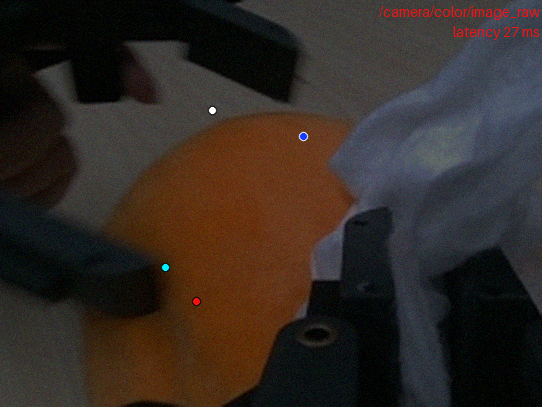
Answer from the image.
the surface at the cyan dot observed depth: 113 mm
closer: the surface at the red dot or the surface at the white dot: The surface at the red dot
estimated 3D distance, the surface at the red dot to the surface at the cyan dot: 15 mm
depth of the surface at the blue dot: 136 mm
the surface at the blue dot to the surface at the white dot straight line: 250 mm
